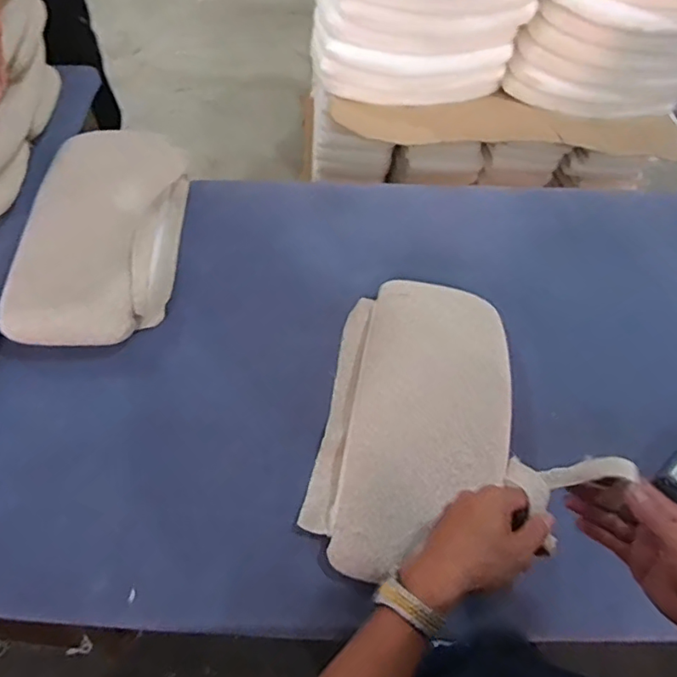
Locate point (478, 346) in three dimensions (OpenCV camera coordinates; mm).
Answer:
(205, 12, 805)

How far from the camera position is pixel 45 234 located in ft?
2.974

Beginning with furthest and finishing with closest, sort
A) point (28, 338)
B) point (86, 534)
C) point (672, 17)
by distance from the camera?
point (672, 17) → point (28, 338) → point (86, 534)

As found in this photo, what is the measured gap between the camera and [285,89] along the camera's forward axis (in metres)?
2.384

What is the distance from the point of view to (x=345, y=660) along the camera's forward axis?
393 millimetres

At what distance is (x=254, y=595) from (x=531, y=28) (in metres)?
1.295

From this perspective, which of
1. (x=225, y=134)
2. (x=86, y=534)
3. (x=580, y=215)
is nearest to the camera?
(x=86, y=534)

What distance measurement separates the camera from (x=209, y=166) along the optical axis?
1998 millimetres

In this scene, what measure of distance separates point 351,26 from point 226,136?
1.263m

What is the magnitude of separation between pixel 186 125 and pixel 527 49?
1506 mm

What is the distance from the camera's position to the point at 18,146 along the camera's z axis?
0.920 meters

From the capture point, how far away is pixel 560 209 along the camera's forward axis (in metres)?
1.004

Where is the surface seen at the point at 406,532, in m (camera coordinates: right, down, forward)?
(0.083, 0.236, 0.668)

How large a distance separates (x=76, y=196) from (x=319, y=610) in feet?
2.537

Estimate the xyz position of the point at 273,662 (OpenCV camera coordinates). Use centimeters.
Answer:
(-15.5, 77.4, 131.0)

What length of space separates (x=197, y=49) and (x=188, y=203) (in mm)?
1677

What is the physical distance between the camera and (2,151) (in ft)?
2.910

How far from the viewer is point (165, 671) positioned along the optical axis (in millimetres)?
1284

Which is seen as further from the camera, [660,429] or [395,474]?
[660,429]

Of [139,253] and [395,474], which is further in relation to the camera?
[139,253]

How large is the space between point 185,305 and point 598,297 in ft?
2.241

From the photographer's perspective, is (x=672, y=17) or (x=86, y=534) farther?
(x=672, y=17)

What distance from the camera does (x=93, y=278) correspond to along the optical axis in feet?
2.624
